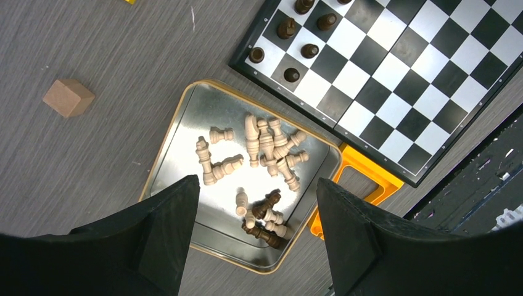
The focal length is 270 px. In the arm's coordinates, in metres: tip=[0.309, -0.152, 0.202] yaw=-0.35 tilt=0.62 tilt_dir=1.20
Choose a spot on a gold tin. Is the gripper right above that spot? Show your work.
Gold tin: pixel (179, 154)
Where the gripper would land: (256, 129)
Offset right in the image: about -0.096 m
Offset up in the image: about -0.034 m
Image right, in the arm's axes = (cos(yaw), sin(yaw)) = (cos(-0.35), sin(-0.35)) = (0.939, -0.343)
Image up, in the arm's axes = (-sin(yaw), cos(yaw)) = (0.343, 0.939)
Move = offset right * image right + offset up * image up = -0.096 * (0.939, -0.343) + (-0.034) * (0.343, 0.939) = (-0.102, 0.001) m
Target = tip + move = (0.309, -0.152) + (-0.102, 0.001) = (0.207, -0.151) m
Distance to move = sqrt((-0.102)^2 + 0.001^2) = 0.102 m
Lined up (within 0.02 m)? 0.102 >= 0.02, so no
